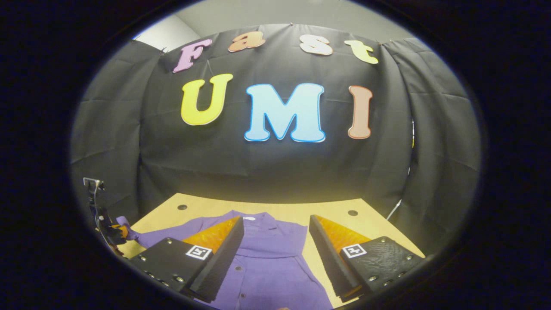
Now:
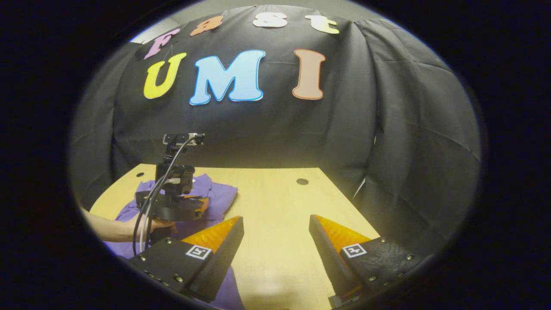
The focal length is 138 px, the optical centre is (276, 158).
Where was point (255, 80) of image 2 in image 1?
[317, 120]
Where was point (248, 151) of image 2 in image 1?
[305, 188]
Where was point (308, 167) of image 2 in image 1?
[353, 199]
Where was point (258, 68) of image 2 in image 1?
[318, 106]
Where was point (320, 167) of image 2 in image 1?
[363, 198]
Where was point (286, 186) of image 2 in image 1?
[345, 220]
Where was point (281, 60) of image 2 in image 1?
[338, 98]
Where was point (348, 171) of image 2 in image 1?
[387, 199]
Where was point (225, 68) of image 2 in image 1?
[284, 102]
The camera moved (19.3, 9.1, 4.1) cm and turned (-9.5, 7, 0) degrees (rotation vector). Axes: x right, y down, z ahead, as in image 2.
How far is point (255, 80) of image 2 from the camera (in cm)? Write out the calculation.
In image 1: (317, 120)
Lens distortion: too large to triangulate
Estimated depth ≈ 49.2 cm
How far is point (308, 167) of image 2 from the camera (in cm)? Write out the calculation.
In image 1: (353, 199)
Lens distortion: too large to triangulate
Estimated depth ≈ 72.2 cm
